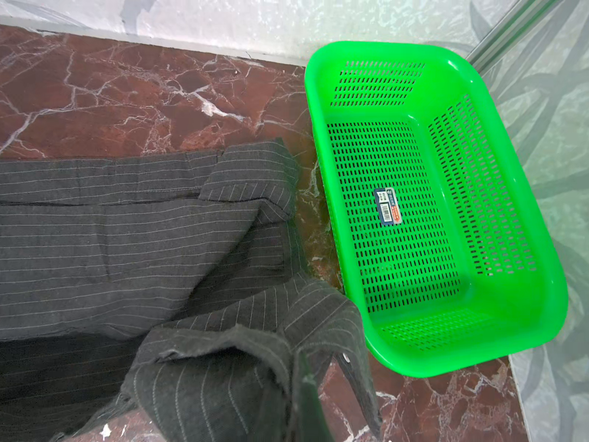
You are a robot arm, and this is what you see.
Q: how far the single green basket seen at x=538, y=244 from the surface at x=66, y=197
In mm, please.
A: Estimated: 569 mm.
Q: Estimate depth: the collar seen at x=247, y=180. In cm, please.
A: About 31.5 cm.
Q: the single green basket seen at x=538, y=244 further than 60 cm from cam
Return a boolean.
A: False
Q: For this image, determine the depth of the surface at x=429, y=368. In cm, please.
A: 23.7 cm from the camera.
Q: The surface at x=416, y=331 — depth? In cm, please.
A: About 30.3 cm from the camera.
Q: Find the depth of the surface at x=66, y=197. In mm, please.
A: Around 292 mm.
